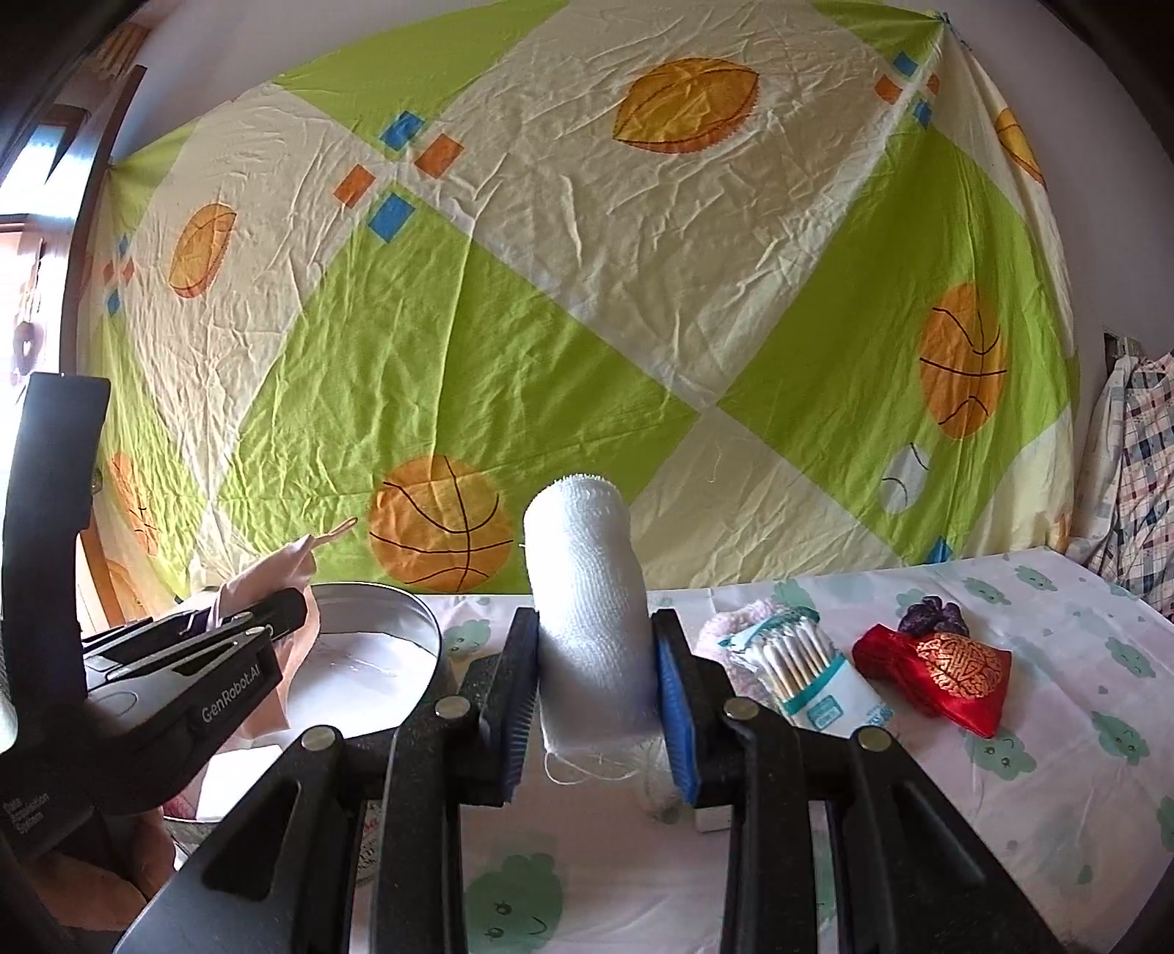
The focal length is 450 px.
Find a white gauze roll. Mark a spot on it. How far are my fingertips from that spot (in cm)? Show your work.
Where the fingertips would meet: at (596, 629), depth: about 12.9 cm
White gauze roll: at (596, 657), depth: about 10.3 cm
Ahead = object depth - fingertip depth = 10.3 - 12.9 = -2.6 cm
Right of the fingertips: about 0.0 cm
Down from the fingertips: about 0.0 cm
Distance = sqrt(ahead^2 + right^2 + down^2) = sqrt((-2.6)^2 + 0.0^2 + 0.0^2) = 2.6 cm
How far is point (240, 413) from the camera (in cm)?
37.4
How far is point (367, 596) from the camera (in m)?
0.340
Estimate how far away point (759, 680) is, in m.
0.217
